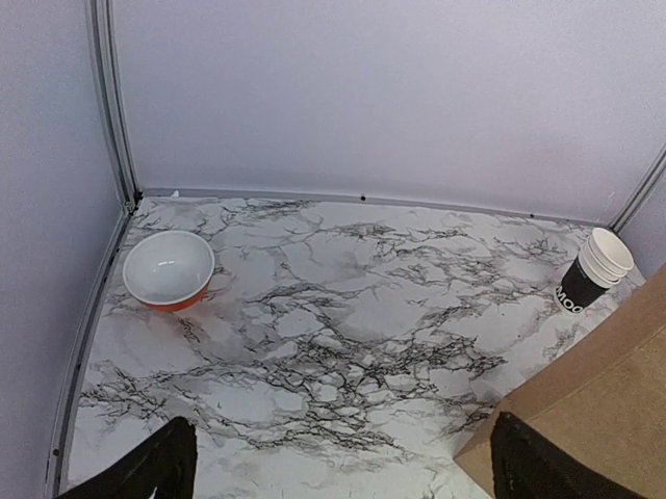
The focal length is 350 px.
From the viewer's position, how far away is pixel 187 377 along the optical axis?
1.172ft

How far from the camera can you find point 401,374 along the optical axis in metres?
0.41

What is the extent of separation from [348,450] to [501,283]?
370mm

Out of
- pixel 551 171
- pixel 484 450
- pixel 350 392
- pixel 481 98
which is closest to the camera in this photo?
pixel 484 450

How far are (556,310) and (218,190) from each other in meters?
0.63

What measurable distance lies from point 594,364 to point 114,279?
1.787 ft

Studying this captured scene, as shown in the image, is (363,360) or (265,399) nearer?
(265,399)

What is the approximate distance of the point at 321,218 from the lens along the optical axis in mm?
573

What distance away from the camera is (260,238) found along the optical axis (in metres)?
0.52

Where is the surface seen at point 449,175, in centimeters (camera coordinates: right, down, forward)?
(20.8, -15.4, 63.3)

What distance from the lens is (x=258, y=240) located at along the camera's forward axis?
20.35 inches

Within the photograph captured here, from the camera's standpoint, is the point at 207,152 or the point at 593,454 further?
the point at 207,152

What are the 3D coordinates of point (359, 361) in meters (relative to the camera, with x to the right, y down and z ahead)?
(0.024, 0.126, 0.410)

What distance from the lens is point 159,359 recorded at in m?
0.36

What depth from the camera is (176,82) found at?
0.45 meters

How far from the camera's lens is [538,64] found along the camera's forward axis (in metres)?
0.47

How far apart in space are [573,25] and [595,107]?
191 mm
